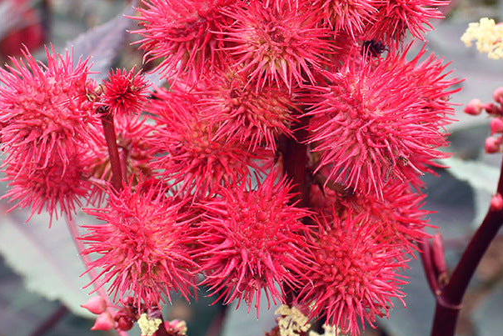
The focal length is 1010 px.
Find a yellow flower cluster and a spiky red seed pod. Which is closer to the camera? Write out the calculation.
Yellow flower cluster: pixel (491, 38), depth ≈ 28.2 cm
Spiky red seed pod: pixel (251, 243), depth ≈ 25.2 cm
Compare the depths: 25.2 < 28.2
Closer to the camera: spiky red seed pod
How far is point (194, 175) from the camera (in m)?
0.262
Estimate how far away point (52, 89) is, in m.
0.257
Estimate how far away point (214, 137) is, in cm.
26.0
